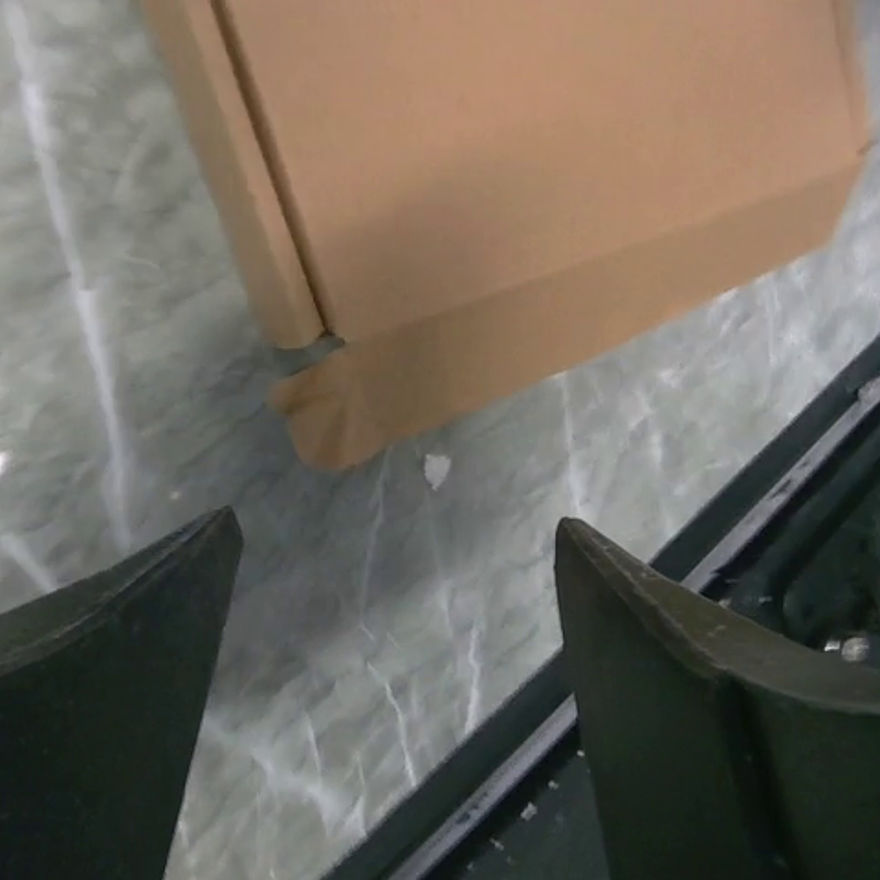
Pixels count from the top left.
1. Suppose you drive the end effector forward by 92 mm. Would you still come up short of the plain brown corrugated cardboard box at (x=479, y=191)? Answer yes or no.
no
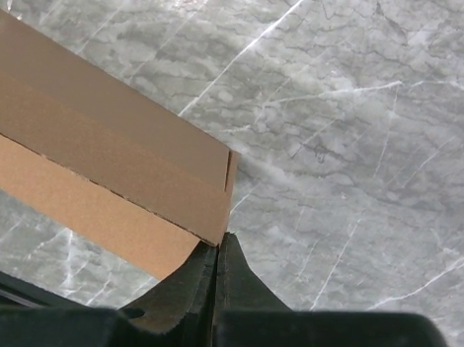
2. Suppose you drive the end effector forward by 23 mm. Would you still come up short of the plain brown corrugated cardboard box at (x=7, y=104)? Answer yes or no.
yes
